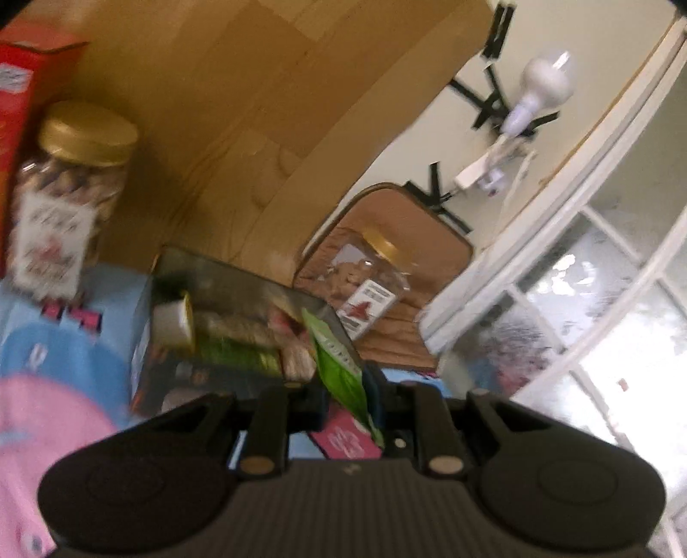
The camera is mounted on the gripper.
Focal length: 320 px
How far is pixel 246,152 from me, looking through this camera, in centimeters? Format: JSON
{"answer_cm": 32.1}
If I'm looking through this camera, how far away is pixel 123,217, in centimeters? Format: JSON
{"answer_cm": 28.9}
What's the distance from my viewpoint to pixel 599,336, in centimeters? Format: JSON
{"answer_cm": 48.3}
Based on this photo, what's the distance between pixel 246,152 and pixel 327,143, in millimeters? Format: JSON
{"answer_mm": 99}
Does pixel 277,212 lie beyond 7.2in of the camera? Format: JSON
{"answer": true}
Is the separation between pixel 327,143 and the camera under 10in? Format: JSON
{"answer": false}
